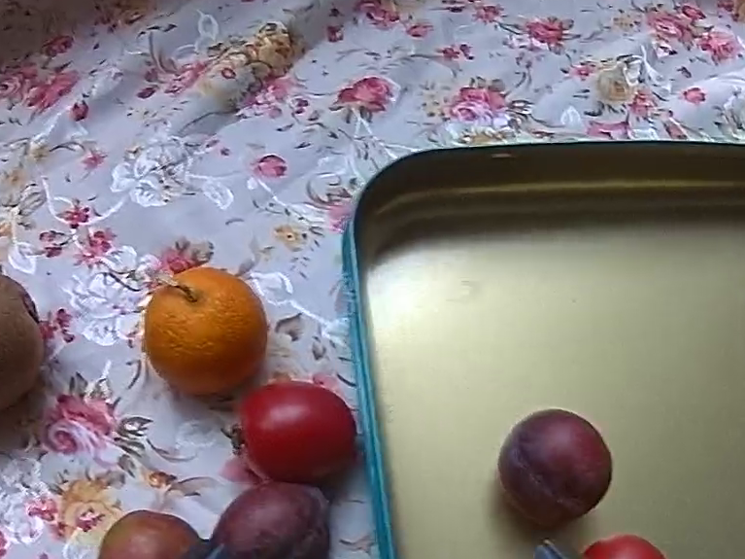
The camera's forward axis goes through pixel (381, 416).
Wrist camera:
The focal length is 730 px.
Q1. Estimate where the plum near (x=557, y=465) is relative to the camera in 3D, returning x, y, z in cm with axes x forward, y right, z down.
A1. (21.8, 5.4, 2.4)

